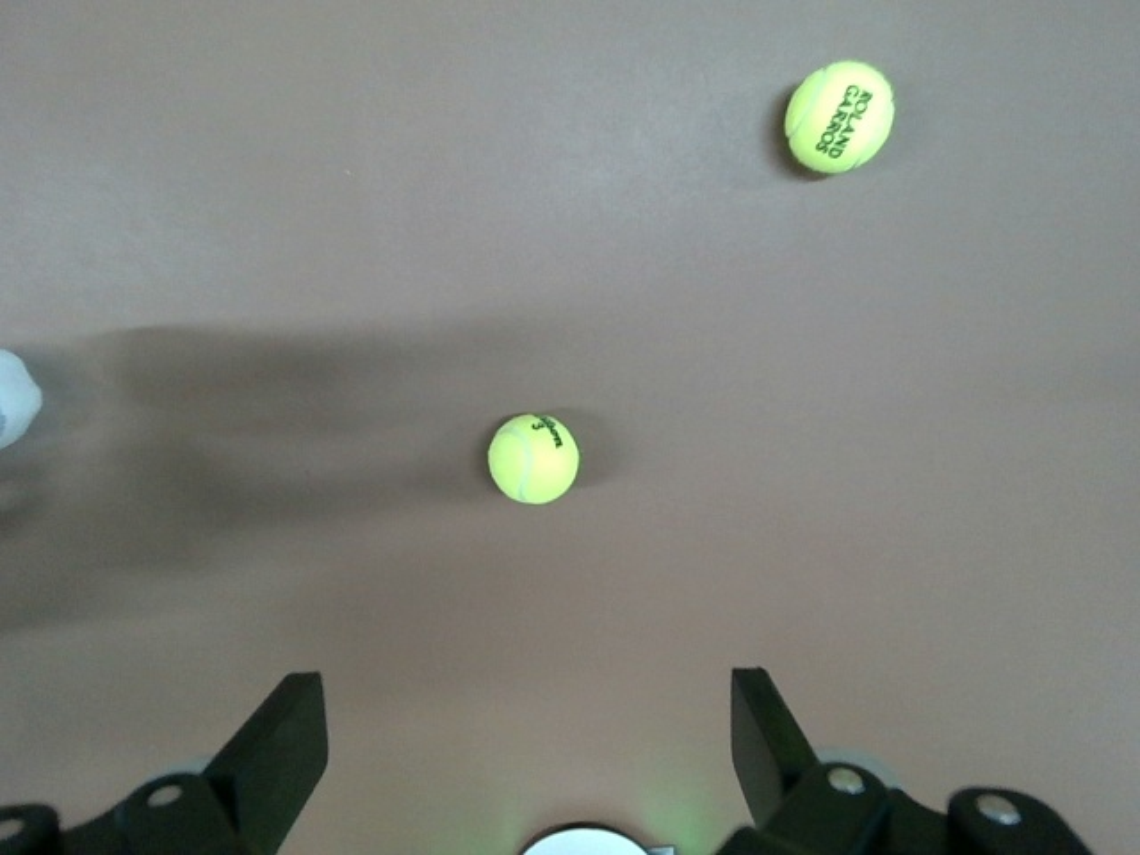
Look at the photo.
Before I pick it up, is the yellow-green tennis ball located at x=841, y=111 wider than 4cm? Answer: yes
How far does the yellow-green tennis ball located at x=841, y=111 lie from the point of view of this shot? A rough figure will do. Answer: It's roughly 43cm from the lens.
